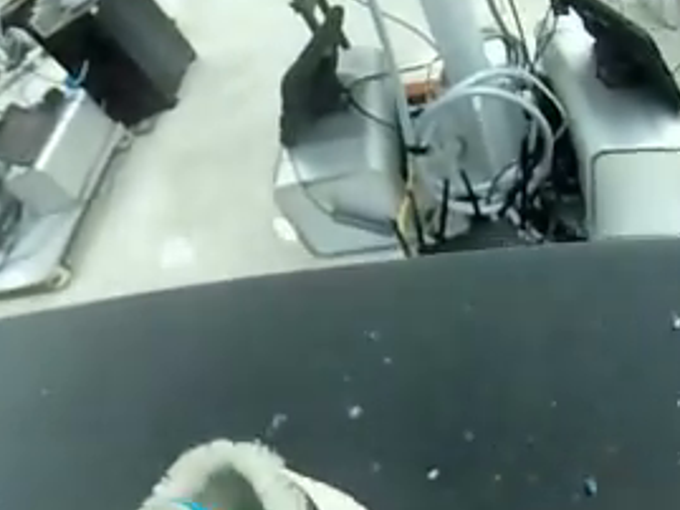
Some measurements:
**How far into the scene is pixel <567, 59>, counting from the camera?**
Roughly 36.1 inches

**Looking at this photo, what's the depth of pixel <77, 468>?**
Roughly 8.4 inches

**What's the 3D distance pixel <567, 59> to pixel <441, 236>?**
Roughly 17.5 inches

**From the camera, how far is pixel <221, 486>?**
Roughly 5.4 inches

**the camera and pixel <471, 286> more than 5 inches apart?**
Yes

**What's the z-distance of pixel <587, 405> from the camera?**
Roughly 6.3 inches

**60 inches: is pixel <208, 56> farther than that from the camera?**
Yes

